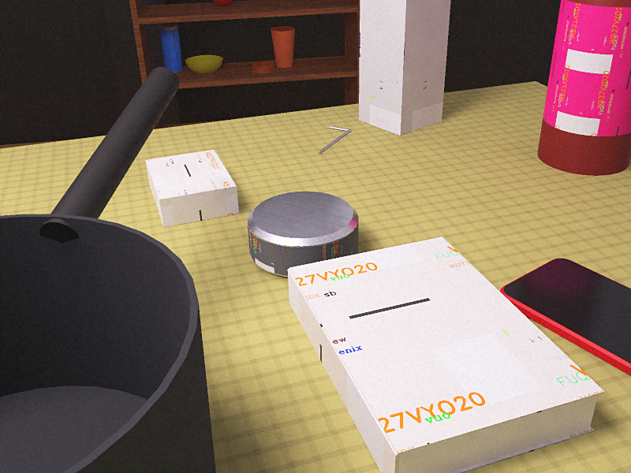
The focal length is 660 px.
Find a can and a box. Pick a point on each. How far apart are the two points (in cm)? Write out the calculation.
Can: at (301, 230), depth ≈ 47.9 cm
Box: at (192, 188), depth ≈ 56.2 cm
Gap in the image plane ≈ 10.2 cm
Depth gap = 56.2 - 47.9 = 8.3 cm
Distance = sqrt(gap in the image plane^2 + depth gap^2) = sqrt(10.2^2 + 8.3^2) = 13.2 cm
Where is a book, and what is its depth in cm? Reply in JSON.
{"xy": [437, 360], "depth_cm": 36.2}
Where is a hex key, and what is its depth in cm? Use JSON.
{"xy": [336, 139], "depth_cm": 71.9}
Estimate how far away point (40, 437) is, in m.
0.352
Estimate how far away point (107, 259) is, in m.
0.336
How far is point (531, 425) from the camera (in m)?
0.334
